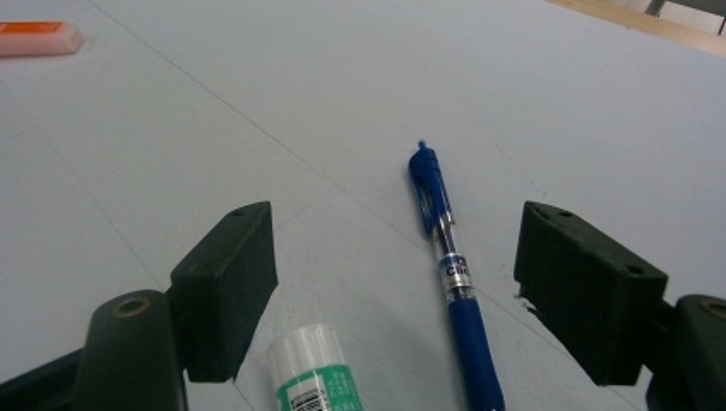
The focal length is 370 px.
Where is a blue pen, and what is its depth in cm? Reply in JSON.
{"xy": [490, 393], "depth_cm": 12.3}
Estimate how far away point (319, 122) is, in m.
0.227
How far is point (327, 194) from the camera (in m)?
0.191
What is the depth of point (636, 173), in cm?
20.5
